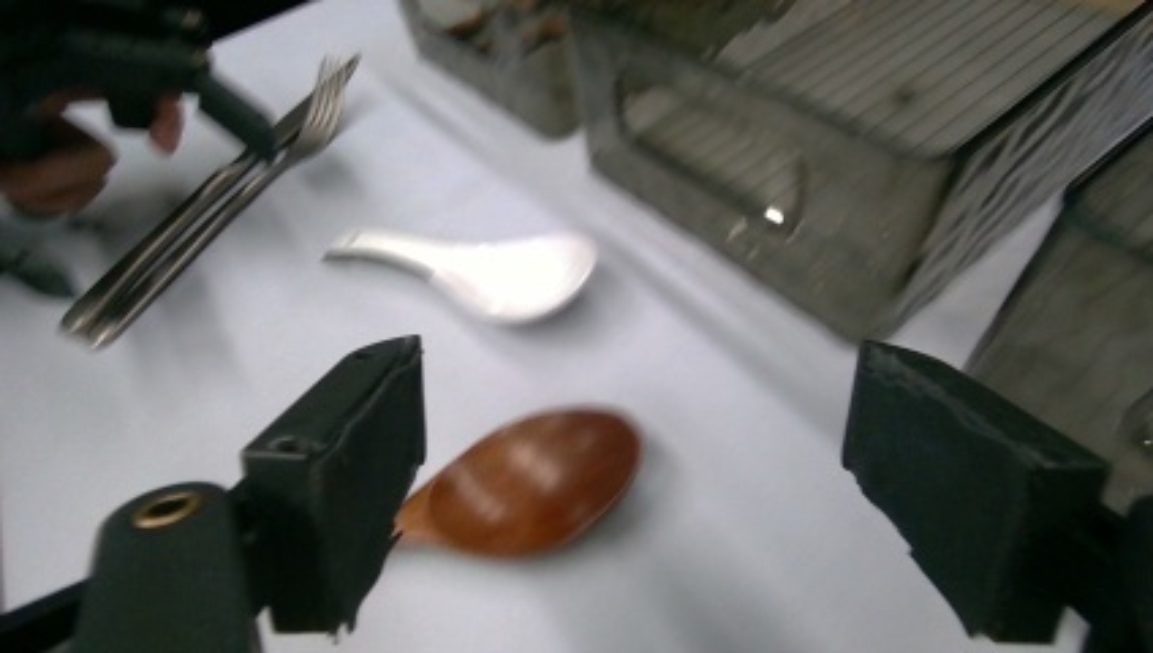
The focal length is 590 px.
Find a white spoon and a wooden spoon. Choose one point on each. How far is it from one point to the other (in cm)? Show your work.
White spoon: at (515, 278), depth ≈ 21.8 cm
Wooden spoon: at (539, 480), depth ≈ 16.7 cm
Offset in the image plane ≈ 6.2 cm
Depth offset = 21.8 − 16.7 = 5.1 cm
Straight-line distance = √(offset in the image plane² + depth offset²) = √(6.2² + 5.1²) = 8.0 cm
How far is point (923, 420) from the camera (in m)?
0.079
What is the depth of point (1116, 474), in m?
0.138
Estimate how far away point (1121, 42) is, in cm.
15.2
